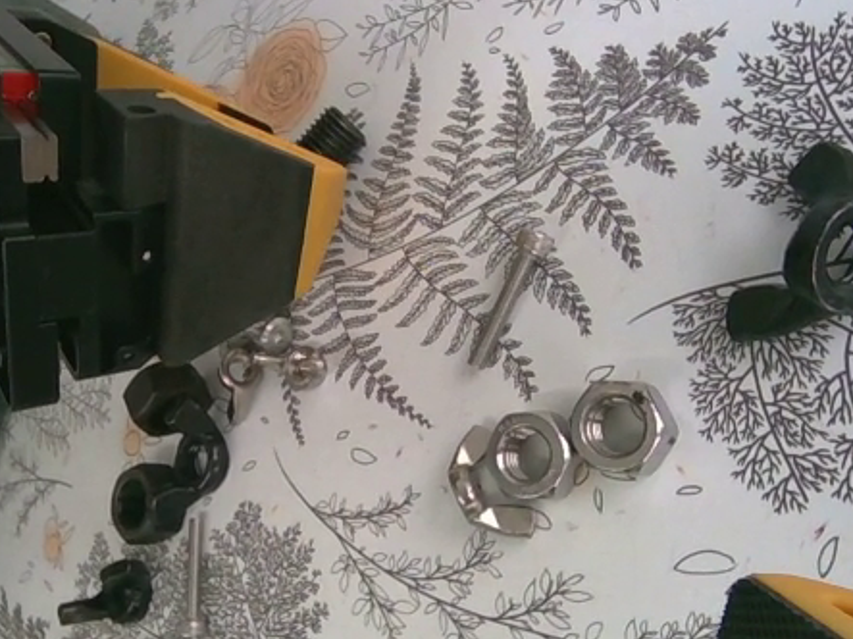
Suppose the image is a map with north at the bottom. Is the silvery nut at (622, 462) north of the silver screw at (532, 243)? yes
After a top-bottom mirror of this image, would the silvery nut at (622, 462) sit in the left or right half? right
